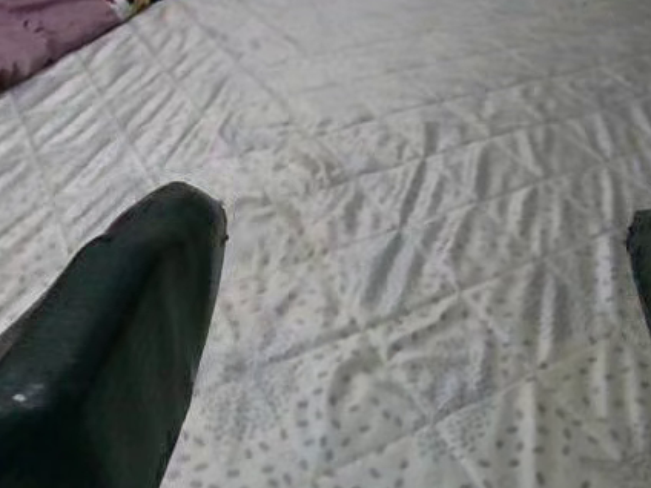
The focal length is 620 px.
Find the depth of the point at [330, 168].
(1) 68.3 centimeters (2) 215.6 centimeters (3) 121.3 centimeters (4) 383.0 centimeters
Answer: (1)
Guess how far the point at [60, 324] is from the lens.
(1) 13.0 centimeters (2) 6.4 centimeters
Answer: (2)
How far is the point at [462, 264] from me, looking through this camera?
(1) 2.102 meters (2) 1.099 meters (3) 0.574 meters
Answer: (3)
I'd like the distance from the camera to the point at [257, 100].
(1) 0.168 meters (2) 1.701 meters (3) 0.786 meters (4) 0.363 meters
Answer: (3)
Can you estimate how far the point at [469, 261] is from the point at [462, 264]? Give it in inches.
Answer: 0.3 inches
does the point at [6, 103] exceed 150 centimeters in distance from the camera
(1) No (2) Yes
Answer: (1)
